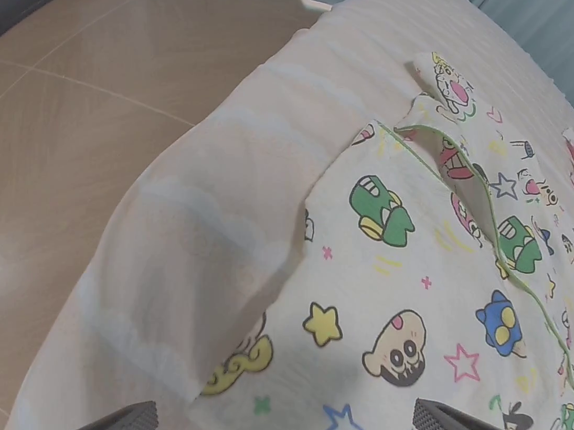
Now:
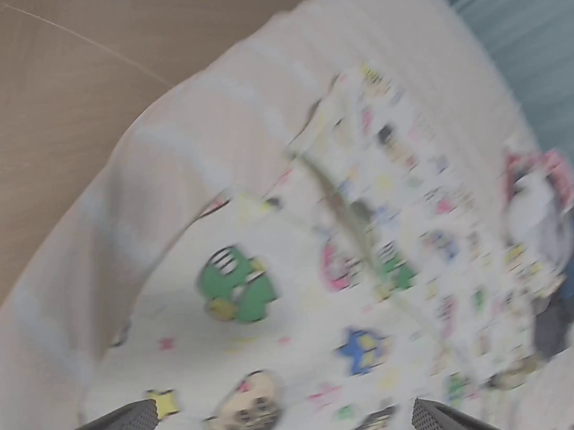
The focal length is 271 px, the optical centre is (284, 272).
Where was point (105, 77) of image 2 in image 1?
[138, 129]
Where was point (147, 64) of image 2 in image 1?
[178, 111]
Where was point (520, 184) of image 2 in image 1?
out of view
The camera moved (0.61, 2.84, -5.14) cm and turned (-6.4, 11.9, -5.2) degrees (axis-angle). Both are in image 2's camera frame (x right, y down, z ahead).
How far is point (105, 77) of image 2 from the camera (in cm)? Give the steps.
In image 1: (138, 129)
Lens distortion: too large to triangulate
Depth by eye ≈ 52.1 cm
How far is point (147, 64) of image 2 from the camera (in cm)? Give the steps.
In image 1: (178, 111)
Lens distortion: too large to triangulate
Depth by eye ≈ 57.5 cm
